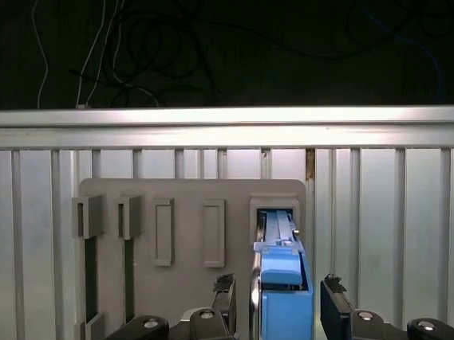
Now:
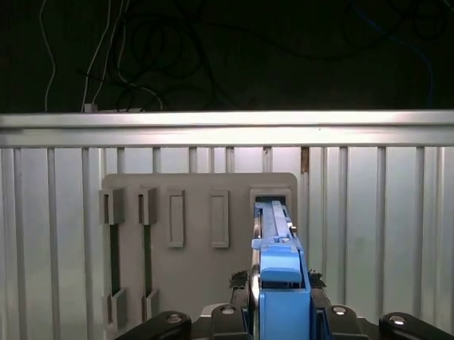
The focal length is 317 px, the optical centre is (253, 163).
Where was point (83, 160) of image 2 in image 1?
[52, 164]
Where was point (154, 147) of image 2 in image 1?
[134, 149]
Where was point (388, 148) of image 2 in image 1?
[407, 150]
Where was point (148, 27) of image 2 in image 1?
[144, 26]
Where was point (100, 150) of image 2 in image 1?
[72, 153]
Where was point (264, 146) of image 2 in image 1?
[262, 148]
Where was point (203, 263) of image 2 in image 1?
[191, 284]
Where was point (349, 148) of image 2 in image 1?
[362, 150]
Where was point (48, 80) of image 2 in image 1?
[41, 81]
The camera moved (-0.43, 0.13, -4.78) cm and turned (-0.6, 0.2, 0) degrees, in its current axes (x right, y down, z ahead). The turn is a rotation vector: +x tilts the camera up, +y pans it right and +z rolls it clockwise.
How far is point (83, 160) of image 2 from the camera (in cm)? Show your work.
In image 1: (52, 164)
Lens distortion: small
With the camera's turn undone = (52, 164) rotated by (0.6, -0.2, 0) degrees = (50, 161)
Disparity in x = 50 - 83 = -33 px
Pixels from centre = 50 - 253 = -203 px
Depth = (focal length * move right - pixels from centre * move ahead) / disparity = (317 * (-0.43) - (-203) * (-4.78)) / (-33) = (-136.31 - 970.34) / (-33) = -1106.65 / (-33) = 33.5 cm
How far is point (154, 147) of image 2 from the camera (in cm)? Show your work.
In image 1: (134, 149)
Lens distortion: small
With the camera's turn undone = (134, 149) rotated by (0.6, -0.2, 0) degrees = (133, 146)
Disparity in x = 133 - 154 = -21 px
Pixels from centre = 133 - 253 = -120 px
Depth = (focal length * move right - pixels from centre * move ahead) / disparity = (317 * (-0.43) - (-120) * (-4.78)) / (-21) = (-136.31 - 573.6) / (-21) = -709.91 / (-21) = 33.8 cm
